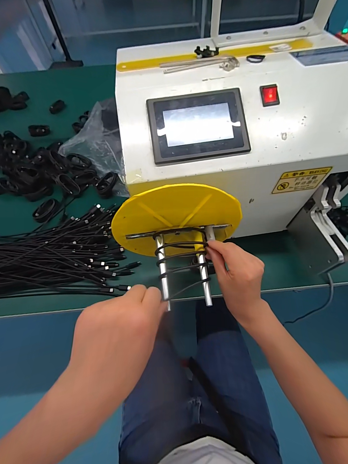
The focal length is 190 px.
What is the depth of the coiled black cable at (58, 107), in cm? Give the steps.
Endpoints: (49, 112), (64, 102)
Real size: about 7.5 cm
Size in the image = sqrt((64 - 49)^2 + (112 - 102)^2) = 18 px
Distance from the camera = focal length * real size / size in the image = 190 * 7.5 / 18 = 79.2 cm
